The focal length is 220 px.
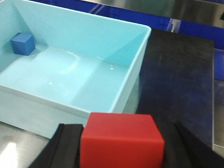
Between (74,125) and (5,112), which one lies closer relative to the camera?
(74,125)

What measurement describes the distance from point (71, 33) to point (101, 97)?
166mm

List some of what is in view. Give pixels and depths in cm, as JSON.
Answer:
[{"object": "teal tub", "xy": [28, 107], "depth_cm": 29.7}, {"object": "red cube", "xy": [122, 145], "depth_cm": 9.2}, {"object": "small blue block", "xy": [22, 43], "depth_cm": 47.5}]

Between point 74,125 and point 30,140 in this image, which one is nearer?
point 74,125

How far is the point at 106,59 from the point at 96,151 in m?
0.406

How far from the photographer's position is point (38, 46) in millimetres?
522

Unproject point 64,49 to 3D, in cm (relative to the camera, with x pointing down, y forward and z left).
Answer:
(-7.9, 51.5, 11.0)

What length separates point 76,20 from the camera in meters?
0.457

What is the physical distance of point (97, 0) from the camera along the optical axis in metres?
0.618

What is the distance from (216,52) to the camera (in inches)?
39.74

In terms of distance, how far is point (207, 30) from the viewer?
1.244 meters

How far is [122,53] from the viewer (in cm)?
46.7

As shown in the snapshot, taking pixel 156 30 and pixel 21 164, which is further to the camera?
pixel 156 30

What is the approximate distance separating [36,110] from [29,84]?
146mm

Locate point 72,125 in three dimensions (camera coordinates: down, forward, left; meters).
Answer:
(0.021, 0.111, 0.020)

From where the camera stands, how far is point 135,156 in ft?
0.306

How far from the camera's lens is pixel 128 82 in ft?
1.073
